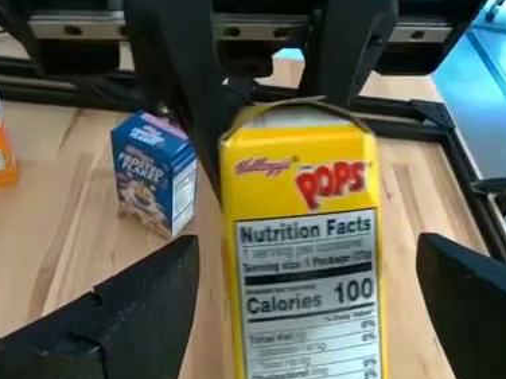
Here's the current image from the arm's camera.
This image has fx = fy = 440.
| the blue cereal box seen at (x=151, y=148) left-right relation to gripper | left |
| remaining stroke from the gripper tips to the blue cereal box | 0.287 m |
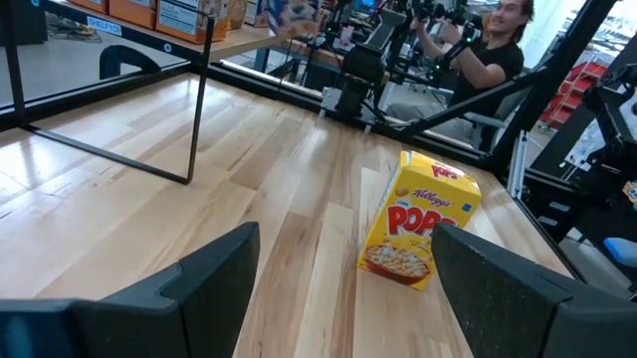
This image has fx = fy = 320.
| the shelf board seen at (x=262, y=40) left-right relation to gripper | left |
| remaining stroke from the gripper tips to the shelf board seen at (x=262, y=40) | 0.415 m |
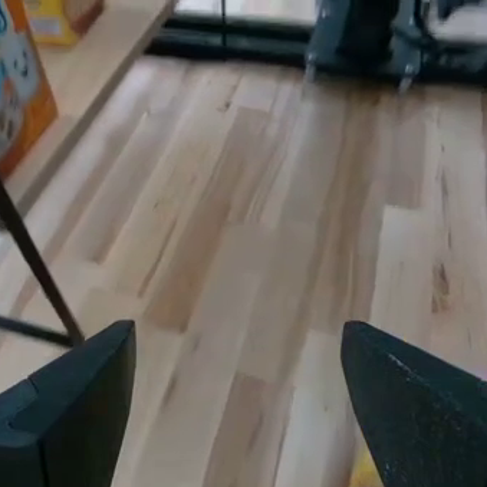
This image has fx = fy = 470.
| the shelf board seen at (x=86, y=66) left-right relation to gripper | left |
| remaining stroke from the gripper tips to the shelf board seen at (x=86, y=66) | 0.251 m |
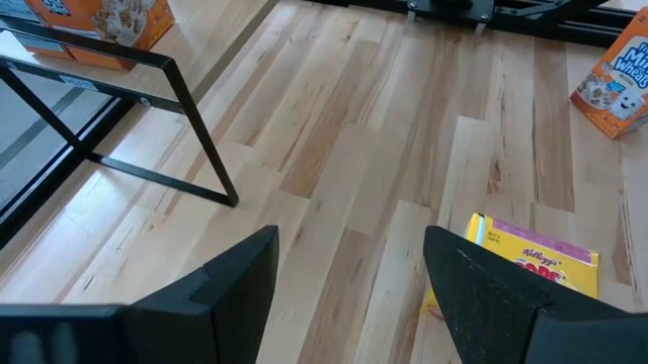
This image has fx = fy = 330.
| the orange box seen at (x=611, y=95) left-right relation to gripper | right |
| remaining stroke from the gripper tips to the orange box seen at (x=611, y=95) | 0.293 m |
